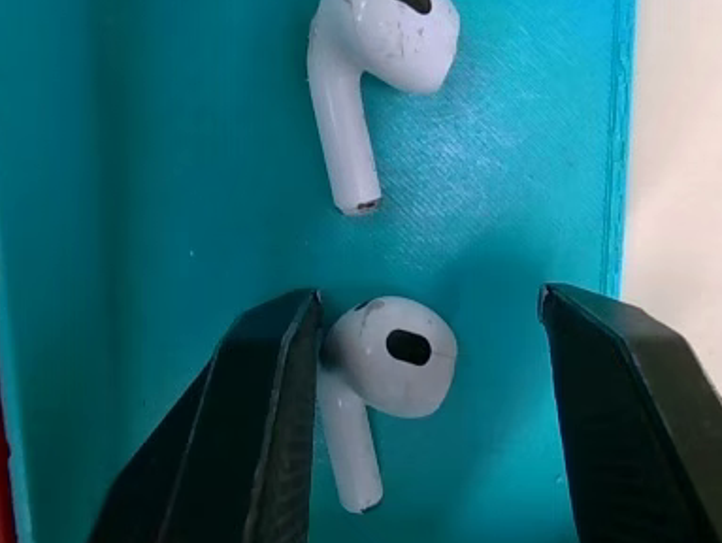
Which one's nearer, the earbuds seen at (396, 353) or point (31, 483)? Point (31, 483)
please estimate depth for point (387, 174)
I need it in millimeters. ~105 mm
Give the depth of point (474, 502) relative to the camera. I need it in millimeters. ~107 mm
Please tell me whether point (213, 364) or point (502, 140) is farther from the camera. Point (502, 140)
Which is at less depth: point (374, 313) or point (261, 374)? Point (261, 374)
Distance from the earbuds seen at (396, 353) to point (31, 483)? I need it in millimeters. ~47 mm
